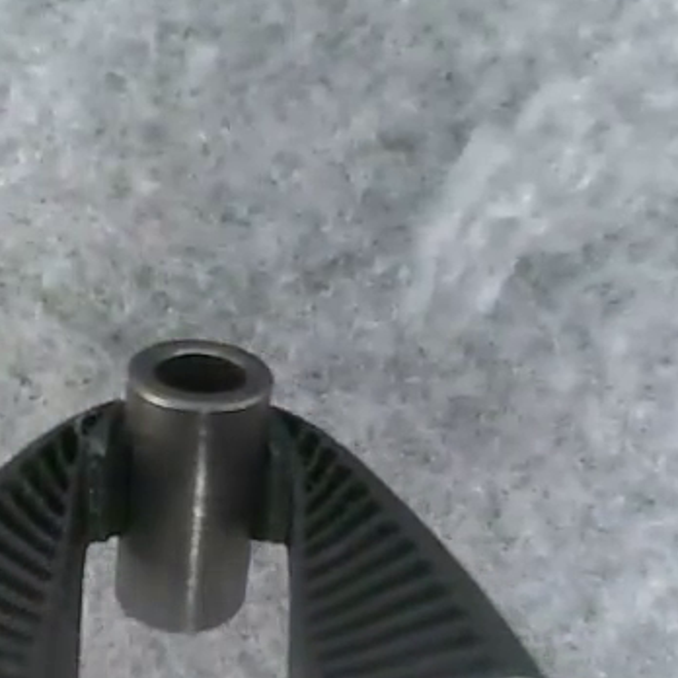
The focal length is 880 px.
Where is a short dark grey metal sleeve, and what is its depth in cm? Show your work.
Location: (191, 505)
Endpoints: (183, 633), (202, 341)
Size in pixels = sqrt((202 - 183)^2 + (633 - 341)^2) = 293 px
Physical size ≈ 3.9 cm
Distance from the camera = focal length * physical size / size in pixels = 880 * 3.9 / 293 = 11.7 cm
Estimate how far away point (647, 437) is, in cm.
13.4
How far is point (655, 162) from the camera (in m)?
0.129
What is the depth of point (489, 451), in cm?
13.5
